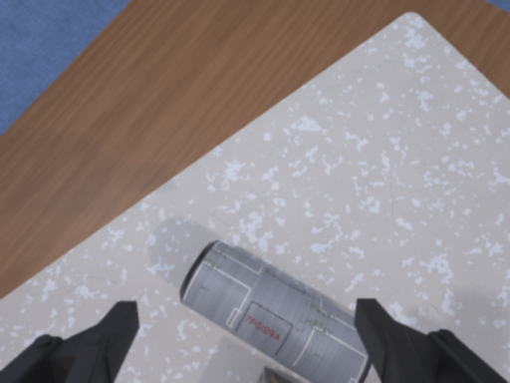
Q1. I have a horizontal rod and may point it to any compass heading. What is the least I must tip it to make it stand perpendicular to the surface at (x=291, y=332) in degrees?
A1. 86

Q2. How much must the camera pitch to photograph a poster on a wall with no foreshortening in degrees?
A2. 77

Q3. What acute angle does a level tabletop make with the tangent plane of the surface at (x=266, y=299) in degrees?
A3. 17

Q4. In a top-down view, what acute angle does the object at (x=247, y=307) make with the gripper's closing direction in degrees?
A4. 30

